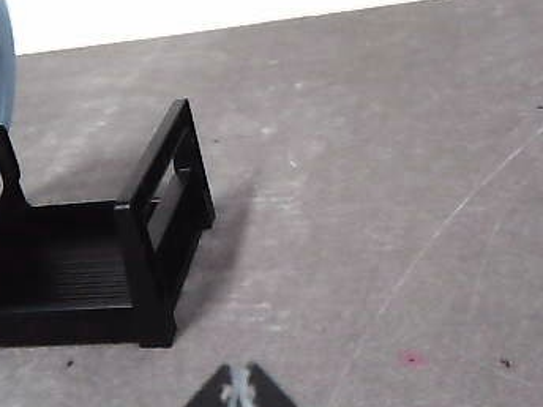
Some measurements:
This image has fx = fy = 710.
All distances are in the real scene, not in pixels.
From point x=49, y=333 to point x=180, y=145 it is 12.1 centimeters.
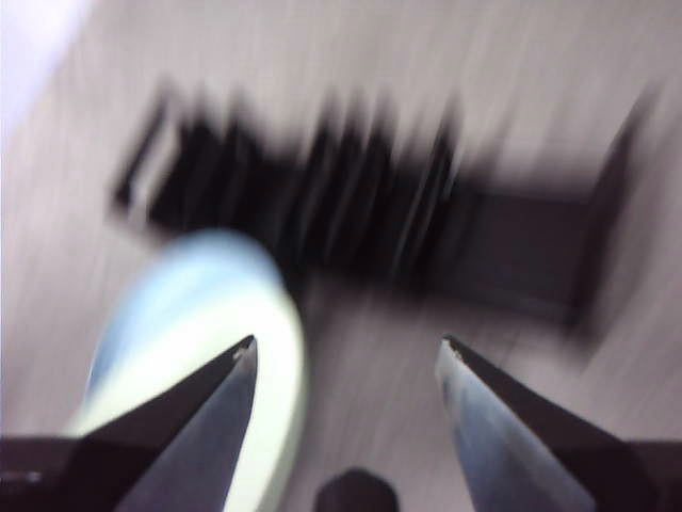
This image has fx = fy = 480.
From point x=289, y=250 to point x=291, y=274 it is 4.8 centimeters.
